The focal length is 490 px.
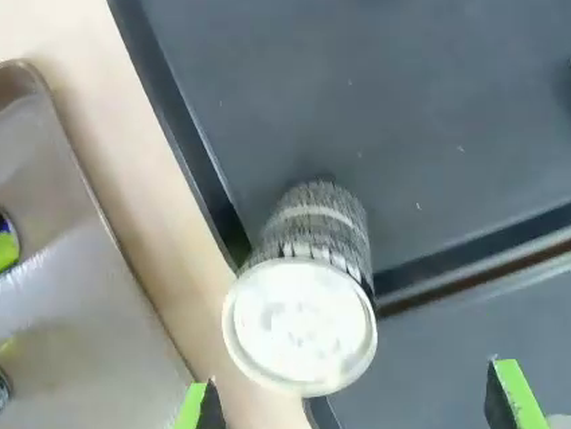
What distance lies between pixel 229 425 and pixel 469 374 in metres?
0.171

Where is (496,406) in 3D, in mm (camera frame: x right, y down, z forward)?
(55, 51, 113)

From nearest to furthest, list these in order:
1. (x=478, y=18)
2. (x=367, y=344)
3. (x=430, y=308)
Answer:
(x=367, y=344) < (x=478, y=18) < (x=430, y=308)

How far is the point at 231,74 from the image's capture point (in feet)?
0.819

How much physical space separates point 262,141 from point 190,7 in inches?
3.27

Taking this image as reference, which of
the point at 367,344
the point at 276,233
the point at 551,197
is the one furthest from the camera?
the point at 551,197

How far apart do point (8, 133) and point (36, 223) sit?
60mm

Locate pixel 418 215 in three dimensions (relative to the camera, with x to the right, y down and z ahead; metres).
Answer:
(0.073, 0.000, 0.262)

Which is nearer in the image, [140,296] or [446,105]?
[446,105]

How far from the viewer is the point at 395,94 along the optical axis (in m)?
0.243

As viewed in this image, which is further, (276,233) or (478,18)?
(478,18)

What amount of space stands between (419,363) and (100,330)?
21.1 centimetres

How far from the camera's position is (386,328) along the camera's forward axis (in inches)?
11.29

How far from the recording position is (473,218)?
259 mm

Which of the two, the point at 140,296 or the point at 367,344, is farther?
the point at 140,296

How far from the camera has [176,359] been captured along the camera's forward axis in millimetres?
305

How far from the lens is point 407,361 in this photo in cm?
29.2

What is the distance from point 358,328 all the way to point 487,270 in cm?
14.8

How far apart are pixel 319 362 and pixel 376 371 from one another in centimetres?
15.3

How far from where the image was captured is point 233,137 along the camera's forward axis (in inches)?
10.22

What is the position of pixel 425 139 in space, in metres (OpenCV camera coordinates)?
(0.073, -0.040, 0.249)

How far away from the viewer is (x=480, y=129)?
0.798 ft

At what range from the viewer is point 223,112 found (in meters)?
0.256
